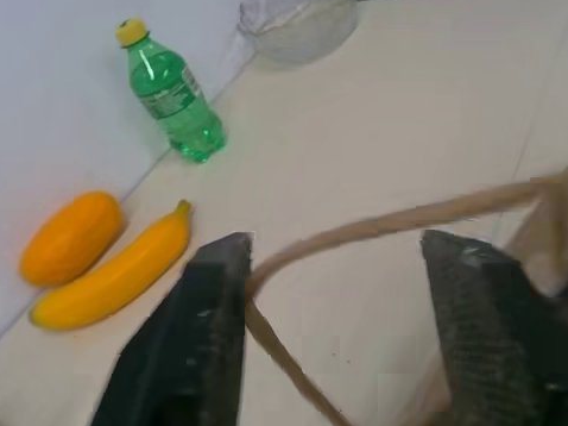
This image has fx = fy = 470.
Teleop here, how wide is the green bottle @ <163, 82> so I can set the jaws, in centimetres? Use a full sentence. The span of the green bottle @ <163, 82> from edge to edge is 5.7 cm.
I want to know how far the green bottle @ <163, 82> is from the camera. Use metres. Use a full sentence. From the lens, the green bottle @ <163, 82> is about 0.464 m away.
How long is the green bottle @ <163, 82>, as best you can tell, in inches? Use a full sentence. The estimated length of the green bottle @ <163, 82> is 6.3 in.
